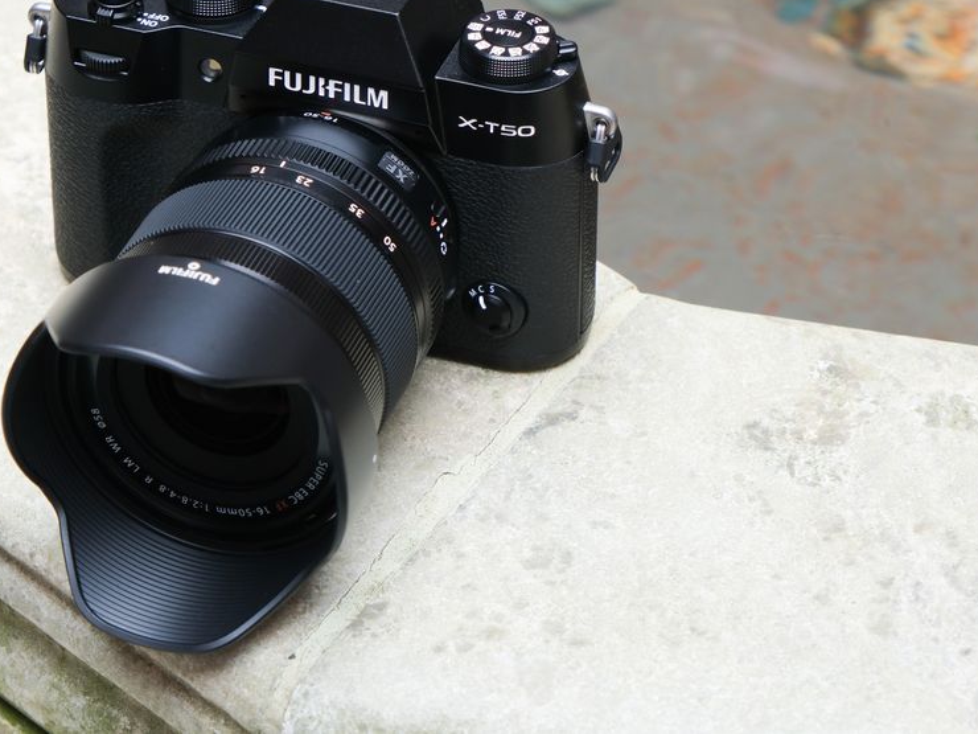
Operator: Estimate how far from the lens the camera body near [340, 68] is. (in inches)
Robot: around 21.7 inches
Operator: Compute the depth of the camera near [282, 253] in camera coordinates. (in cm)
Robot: around 52.3 centimeters
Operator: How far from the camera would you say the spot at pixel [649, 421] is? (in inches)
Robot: around 23.3 inches
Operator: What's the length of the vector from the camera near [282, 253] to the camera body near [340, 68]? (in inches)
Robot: around 1.9 inches
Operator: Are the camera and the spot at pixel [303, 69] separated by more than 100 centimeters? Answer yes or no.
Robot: no
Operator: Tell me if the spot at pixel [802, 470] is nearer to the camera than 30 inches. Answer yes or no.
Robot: yes
